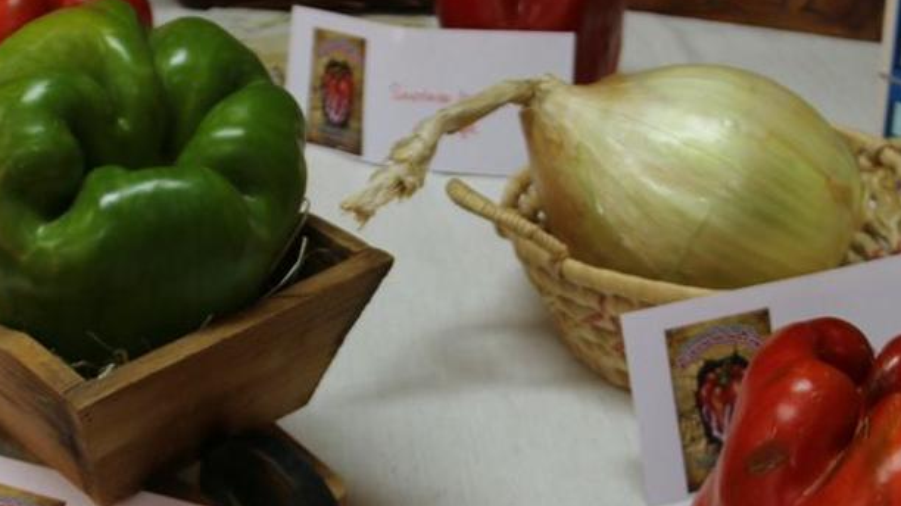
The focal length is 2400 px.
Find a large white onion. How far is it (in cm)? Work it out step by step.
Position in the image: (694, 174)
Edge pixels: (527, 146), (861, 206)
Size in the image = sqrt((861 - 527)^2 + (206 - 146)^2) = 339 px
True size: about 15.2 cm
Depth = focal length * true size / size in the image = 2400 * 15.2 / 339 = 107.6 cm
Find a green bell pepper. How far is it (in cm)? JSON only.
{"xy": [124, 178], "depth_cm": 95.3}
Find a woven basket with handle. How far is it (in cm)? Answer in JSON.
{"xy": [611, 289], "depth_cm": 106.7}
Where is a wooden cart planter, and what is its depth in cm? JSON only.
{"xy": [49, 386], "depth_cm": 92.9}
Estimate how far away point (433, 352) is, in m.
1.20
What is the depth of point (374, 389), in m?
1.18
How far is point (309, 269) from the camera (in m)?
1.02
